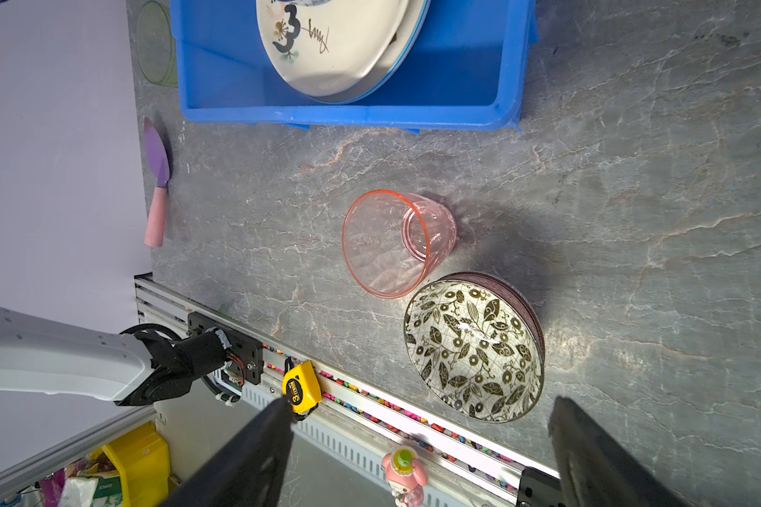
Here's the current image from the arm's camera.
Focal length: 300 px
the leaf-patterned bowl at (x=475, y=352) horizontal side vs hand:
right
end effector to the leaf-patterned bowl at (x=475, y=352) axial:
15 cm
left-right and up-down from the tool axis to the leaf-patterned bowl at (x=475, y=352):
right 5 cm, down 13 cm
